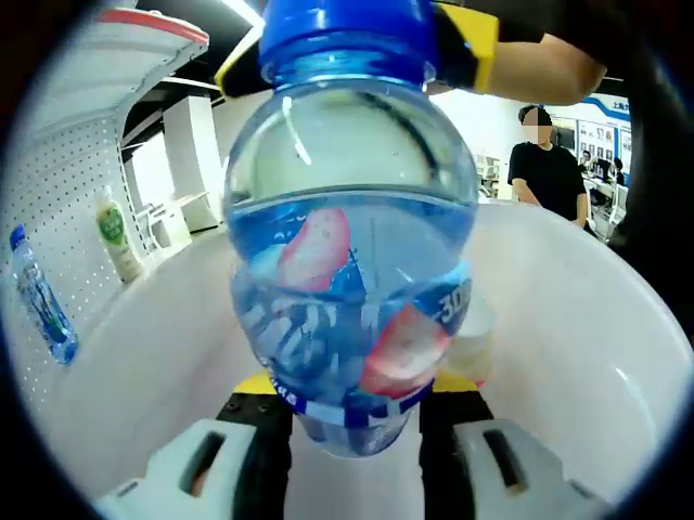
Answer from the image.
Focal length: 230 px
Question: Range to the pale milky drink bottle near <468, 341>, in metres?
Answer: Close to 0.122 m.

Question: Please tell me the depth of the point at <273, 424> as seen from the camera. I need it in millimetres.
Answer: Depth: 62 mm.

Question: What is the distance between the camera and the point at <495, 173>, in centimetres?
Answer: The point at <495, 173> sits about 306.3 cm away.

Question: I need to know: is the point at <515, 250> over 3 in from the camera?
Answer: Yes

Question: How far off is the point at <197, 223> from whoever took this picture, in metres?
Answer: 3.408 m.

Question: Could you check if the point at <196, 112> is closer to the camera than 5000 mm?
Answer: Yes

